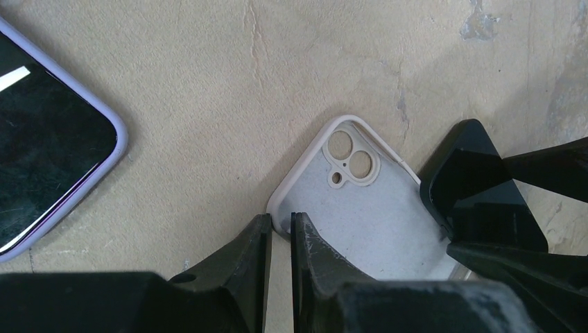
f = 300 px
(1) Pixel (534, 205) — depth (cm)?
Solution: 24.1 centimeters
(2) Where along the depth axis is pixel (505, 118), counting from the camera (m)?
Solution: 0.217 meters
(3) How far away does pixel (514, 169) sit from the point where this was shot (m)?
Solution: 0.206 meters
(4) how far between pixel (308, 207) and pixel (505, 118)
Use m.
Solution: 0.166 meters
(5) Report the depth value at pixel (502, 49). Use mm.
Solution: 207 millimeters
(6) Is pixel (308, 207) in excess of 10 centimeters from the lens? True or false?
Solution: true
